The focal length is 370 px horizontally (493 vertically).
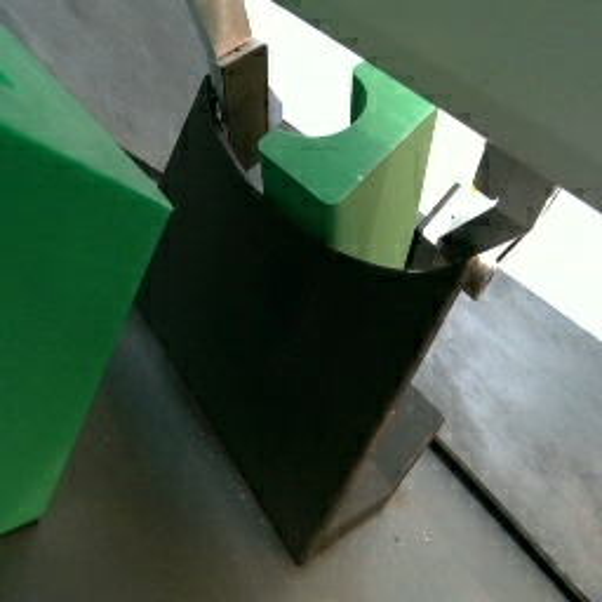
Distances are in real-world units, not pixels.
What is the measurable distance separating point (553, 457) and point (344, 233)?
0.899 feet

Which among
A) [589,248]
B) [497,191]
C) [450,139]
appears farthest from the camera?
[450,139]

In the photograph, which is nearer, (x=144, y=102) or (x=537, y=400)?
(x=537, y=400)

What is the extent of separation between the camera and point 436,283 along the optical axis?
9.2 centimetres

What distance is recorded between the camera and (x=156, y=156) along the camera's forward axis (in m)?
0.378

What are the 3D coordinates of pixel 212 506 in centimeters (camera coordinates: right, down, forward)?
(-2.1, 3.9, 9.4)

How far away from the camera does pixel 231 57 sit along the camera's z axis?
0.135 metres

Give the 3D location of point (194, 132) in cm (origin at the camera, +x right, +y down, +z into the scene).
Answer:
(-4.0, -5.2, 14.8)

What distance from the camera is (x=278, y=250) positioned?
0.388ft

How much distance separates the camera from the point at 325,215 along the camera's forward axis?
0.110 m

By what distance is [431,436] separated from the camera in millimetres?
175

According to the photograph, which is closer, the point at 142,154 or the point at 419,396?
the point at 419,396

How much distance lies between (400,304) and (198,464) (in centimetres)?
6.4

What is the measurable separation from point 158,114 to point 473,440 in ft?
1.245

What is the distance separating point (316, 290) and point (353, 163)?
0.107 feet

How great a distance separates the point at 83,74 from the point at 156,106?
76 millimetres

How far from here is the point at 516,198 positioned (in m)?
0.083

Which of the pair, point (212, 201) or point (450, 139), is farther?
point (450, 139)

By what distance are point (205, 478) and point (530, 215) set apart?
94 millimetres

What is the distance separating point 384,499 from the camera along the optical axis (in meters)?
0.154

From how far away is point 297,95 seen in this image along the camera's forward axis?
718 millimetres

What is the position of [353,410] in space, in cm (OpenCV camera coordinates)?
(1.6, 2.2, 9.9)

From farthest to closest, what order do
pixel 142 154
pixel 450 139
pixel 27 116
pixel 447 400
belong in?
pixel 450 139
pixel 142 154
pixel 447 400
pixel 27 116
